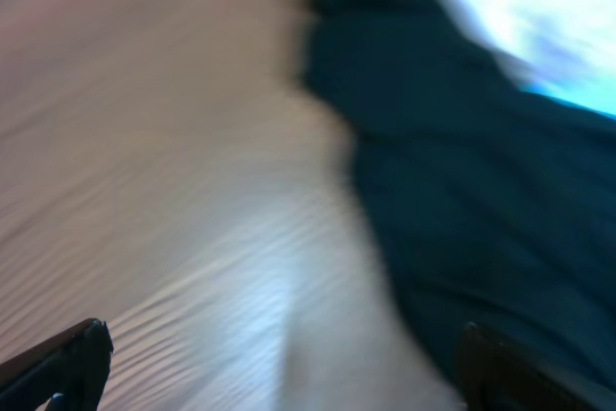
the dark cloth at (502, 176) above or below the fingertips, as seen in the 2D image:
above
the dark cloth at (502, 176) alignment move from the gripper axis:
right by 0.158 metres, down by 0.021 metres
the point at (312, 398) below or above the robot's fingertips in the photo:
below
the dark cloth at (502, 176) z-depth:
0.265 metres
